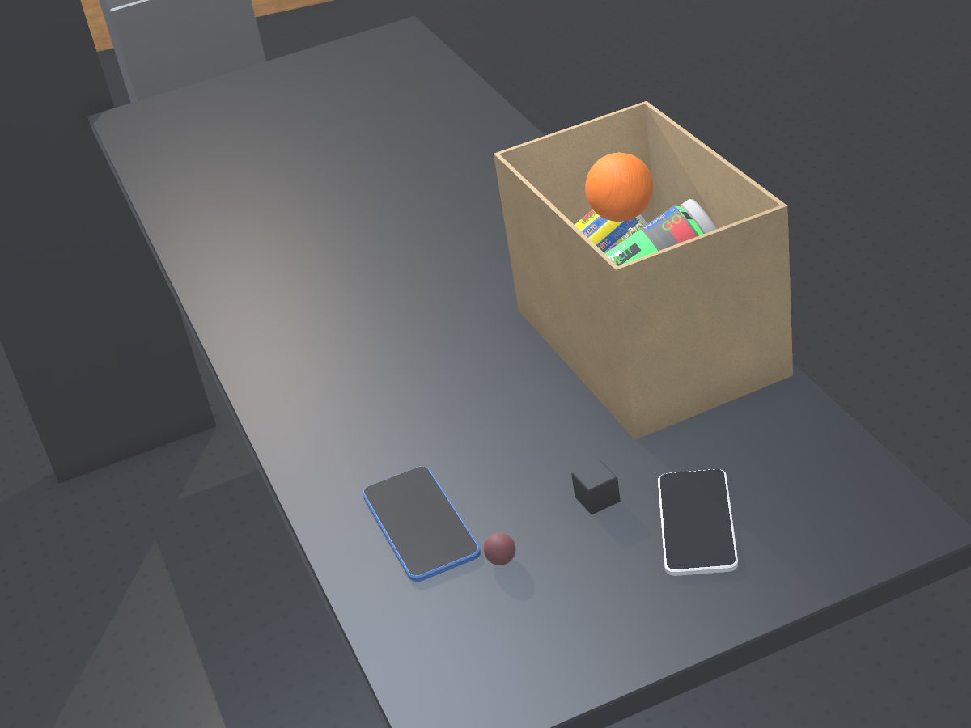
Input: Would you mind estimating how wide the phone near column 697, row 522 is?
[A] 0.07 metres
[B] 0.04 metres
Output: [A]
Input: The block near column 595, row 487 from the ball near column 499, row 548, distance?
[A] 0.12 metres
[B] 0.35 metres
[C] 0.21 metres
Output: [A]
Input: narrower than 0.12 metres, the block near column 595, row 487?
[A] Yes
[B] No
Output: [A]
